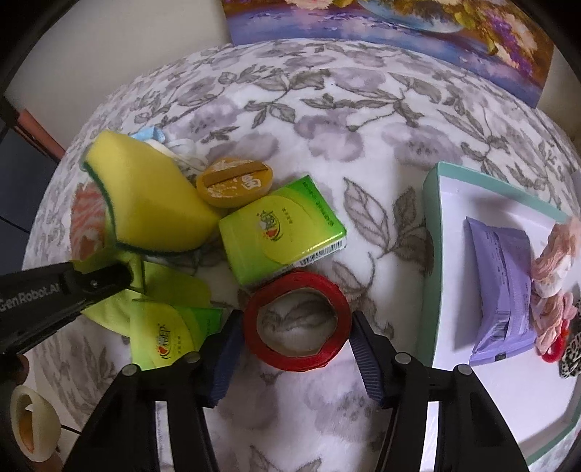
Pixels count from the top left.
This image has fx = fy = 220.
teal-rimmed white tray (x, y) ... [432, 224]
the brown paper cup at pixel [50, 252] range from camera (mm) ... No brown paper cup in view.
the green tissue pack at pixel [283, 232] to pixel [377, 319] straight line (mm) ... 74
